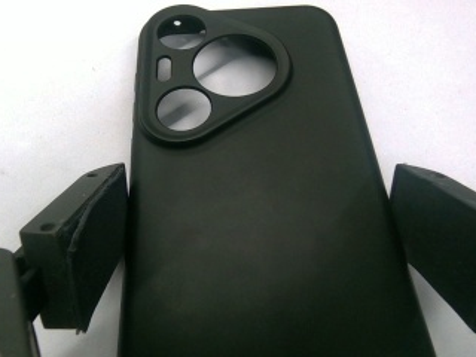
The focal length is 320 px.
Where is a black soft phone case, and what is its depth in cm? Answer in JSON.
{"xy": [267, 272], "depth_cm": 7.8}
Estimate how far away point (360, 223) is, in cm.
8.1
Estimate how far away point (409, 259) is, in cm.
8.1
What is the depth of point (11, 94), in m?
0.126
